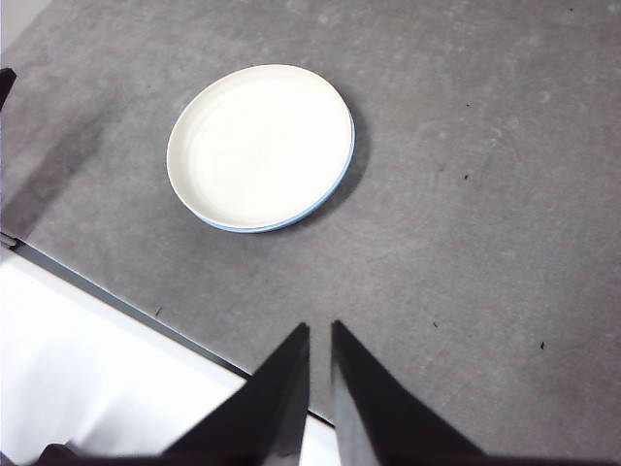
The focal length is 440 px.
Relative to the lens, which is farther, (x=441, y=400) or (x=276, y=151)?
(x=276, y=151)

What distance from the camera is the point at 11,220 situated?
21.32 inches

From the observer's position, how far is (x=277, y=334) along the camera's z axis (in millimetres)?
399

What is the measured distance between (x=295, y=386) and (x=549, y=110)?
0.438 m

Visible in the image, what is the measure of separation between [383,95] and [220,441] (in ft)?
1.530

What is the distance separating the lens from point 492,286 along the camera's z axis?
0.371 metres

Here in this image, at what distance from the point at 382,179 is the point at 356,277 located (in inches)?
4.19

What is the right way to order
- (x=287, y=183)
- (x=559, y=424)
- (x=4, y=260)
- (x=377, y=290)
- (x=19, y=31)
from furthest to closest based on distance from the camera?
1. (x=19, y=31)
2. (x=4, y=260)
3. (x=287, y=183)
4. (x=377, y=290)
5. (x=559, y=424)

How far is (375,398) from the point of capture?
3.20 inches

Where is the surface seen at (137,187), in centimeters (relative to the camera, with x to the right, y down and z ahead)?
(-21.3, -5.2, 51.7)

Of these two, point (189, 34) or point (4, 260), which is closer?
point (4, 260)

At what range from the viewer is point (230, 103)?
527mm

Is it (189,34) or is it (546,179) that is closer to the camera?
(546,179)

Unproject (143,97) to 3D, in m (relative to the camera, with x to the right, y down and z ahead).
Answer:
(-0.232, -0.178, 0.582)

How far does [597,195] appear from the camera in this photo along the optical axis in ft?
1.258

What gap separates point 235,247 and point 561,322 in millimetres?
301

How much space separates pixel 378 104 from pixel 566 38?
206 millimetres

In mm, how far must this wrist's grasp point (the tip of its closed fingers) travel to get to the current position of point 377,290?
276

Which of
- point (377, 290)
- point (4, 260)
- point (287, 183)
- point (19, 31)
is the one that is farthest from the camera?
point (19, 31)

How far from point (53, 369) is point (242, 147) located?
0.980 ft

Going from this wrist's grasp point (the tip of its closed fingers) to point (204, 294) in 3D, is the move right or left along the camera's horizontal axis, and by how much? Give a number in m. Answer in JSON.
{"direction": "left", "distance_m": 0.114}

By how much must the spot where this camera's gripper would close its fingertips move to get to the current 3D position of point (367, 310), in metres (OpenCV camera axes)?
(0.043, 0.040, 0.265)

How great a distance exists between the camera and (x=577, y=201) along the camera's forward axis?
15.18 inches

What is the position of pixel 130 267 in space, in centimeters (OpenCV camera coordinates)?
(-20.1, 3.8, 47.0)

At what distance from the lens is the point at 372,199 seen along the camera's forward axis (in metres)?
0.434

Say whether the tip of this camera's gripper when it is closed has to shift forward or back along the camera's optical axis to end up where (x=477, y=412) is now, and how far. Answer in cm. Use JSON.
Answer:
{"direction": "forward", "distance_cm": 21.2}

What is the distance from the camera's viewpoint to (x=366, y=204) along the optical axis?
0.433 meters
